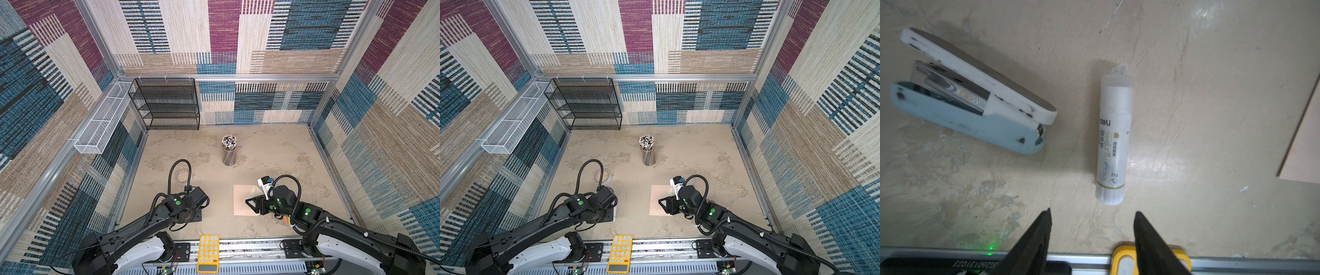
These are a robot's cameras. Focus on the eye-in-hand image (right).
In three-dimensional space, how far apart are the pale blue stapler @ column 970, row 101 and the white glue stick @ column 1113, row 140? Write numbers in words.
Ten centimetres
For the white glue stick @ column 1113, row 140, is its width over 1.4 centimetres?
Yes
